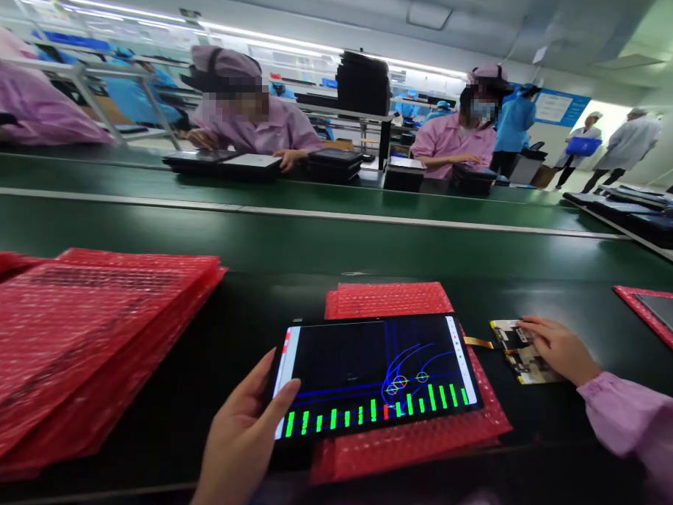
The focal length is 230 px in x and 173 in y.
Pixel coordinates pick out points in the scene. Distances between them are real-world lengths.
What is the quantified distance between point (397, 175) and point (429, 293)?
799 millimetres

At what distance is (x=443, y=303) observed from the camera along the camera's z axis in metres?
0.378

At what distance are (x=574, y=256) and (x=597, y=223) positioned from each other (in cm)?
29.2

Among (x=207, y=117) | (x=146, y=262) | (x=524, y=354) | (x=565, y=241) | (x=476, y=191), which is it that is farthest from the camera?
(x=207, y=117)

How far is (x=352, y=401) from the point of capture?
276 millimetres

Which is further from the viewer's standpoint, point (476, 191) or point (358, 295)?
point (476, 191)

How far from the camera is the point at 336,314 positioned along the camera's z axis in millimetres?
393

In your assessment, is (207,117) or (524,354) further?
(207,117)

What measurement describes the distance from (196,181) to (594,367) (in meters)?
1.352

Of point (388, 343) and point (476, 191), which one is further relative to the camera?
point (476, 191)

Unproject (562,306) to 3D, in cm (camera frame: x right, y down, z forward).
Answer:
(106.8, 36.2, 85.2)

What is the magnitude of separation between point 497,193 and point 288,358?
4118 millimetres

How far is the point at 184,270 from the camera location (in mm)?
441

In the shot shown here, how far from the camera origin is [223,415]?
27.2 cm

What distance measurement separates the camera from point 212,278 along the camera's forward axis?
18.27 inches

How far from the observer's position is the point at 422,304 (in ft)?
1.253

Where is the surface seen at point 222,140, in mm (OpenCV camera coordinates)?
(-526, -733, 1410)

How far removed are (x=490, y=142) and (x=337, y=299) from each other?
1511 mm

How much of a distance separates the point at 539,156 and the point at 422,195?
14.036 ft

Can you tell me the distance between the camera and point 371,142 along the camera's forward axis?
12.683 ft

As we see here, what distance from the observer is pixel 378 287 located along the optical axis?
1.399 ft

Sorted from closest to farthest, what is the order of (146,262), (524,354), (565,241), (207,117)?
(524,354), (146,262), (565,241), (207,117)

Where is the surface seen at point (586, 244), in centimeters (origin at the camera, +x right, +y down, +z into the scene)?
(99.5, -4.1, 67.8)
